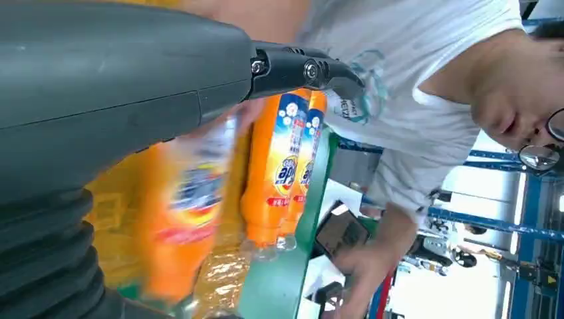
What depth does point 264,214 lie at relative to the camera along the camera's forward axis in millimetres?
425

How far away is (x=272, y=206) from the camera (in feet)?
1.392

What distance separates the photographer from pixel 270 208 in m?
0.424

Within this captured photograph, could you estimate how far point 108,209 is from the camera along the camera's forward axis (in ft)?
0.899

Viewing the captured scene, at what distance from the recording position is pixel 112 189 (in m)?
0.275

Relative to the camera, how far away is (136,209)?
0.990 ft

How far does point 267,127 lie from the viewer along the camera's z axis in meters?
0.408

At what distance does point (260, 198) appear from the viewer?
0.423 metres
